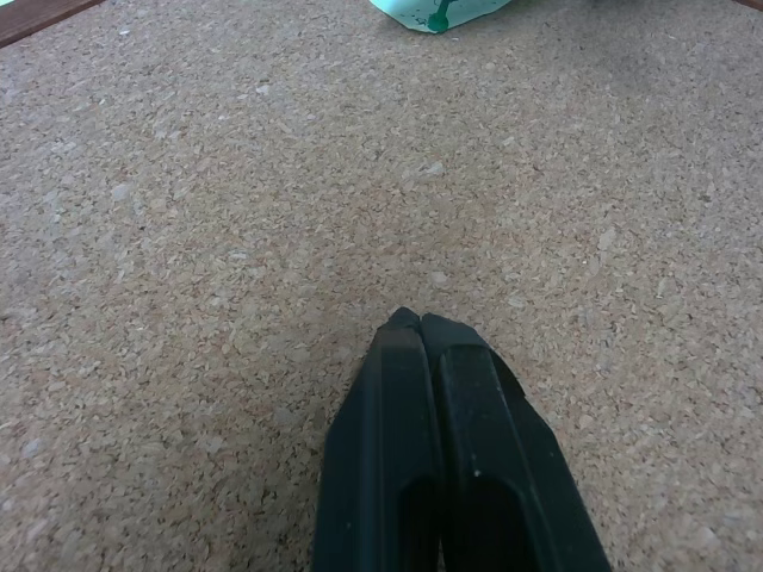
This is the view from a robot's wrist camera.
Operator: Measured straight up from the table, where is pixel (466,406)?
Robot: 32 mm.
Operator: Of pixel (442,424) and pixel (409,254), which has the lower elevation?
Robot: Pixel (409,254).
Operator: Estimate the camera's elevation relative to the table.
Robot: 95 mm.
